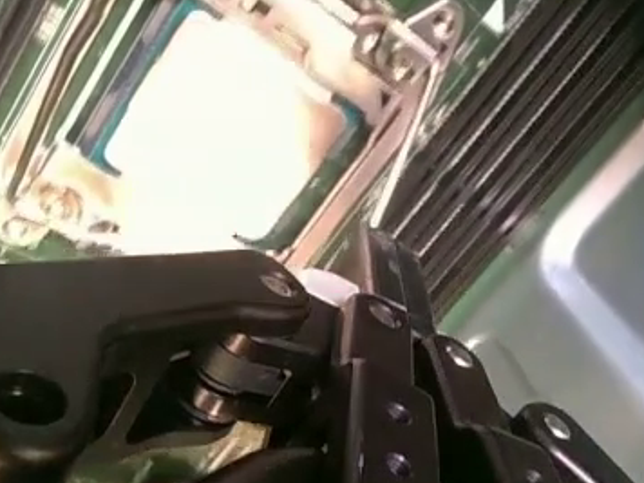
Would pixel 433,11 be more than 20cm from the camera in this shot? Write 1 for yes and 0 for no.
0
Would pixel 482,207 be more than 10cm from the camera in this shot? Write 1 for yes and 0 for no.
1
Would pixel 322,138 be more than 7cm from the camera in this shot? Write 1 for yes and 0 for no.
1
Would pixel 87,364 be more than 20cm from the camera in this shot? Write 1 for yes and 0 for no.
0
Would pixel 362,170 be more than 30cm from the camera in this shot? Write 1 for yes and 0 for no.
0
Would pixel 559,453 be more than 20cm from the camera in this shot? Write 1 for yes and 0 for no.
0
